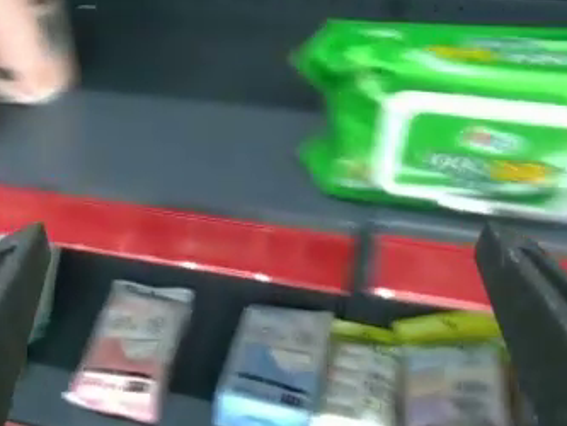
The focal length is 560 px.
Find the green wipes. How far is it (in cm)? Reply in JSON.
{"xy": [525, 101], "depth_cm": 29.4}
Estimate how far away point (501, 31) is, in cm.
33.0
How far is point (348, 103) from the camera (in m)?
0.33
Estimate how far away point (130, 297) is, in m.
0.83
